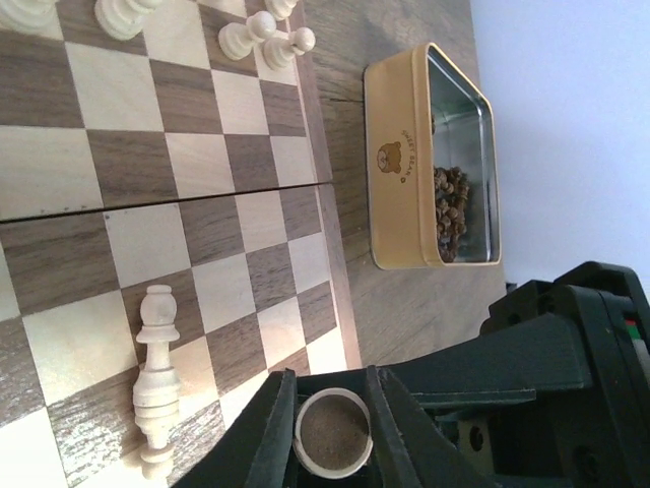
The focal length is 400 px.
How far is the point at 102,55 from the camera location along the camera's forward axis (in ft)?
0.47

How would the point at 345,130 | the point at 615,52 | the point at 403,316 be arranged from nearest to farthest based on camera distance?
the point at 345,130 < the point at 403,316 < the point at 615,52

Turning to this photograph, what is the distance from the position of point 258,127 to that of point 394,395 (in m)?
0.17

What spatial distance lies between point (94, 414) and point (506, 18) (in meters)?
0.74

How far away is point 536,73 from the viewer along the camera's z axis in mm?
617

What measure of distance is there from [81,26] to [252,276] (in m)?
0.12

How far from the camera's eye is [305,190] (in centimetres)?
23.1

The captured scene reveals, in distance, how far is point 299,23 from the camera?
23.7 centimetres

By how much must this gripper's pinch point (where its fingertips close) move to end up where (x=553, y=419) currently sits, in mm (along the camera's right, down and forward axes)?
(61, 13, 13)

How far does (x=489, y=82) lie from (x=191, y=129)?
0.63 metres

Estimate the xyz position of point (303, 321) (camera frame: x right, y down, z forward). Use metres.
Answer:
(-0.015, 0.042, 0.225)

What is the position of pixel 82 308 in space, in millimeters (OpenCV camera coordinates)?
(-84, 21, 134)

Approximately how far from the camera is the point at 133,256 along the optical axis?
14.9 cm

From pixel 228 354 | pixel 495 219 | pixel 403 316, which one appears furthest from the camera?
pixel 495 219

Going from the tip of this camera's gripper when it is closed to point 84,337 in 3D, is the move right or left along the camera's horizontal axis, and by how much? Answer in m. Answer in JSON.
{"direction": "left", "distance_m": 0.084}

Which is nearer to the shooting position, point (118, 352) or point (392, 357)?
point (118, 352)

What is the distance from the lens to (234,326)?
0.19 m

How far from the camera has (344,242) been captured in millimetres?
305

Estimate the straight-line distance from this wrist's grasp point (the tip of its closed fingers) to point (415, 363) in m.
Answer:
0.02

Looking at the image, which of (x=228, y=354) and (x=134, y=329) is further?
(x=228, y=354)

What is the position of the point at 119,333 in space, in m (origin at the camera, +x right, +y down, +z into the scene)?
(-0.076, 0.031, 0.144)

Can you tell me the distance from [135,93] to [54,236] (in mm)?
64

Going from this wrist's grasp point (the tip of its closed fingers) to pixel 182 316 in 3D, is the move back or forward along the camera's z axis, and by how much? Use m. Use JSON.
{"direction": "forward", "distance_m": 0.070}

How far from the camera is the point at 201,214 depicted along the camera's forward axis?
17.4 centimetres

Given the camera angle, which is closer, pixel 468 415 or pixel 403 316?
pixel 468 415

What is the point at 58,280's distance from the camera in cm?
12.9

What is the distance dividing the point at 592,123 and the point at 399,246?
0.48m
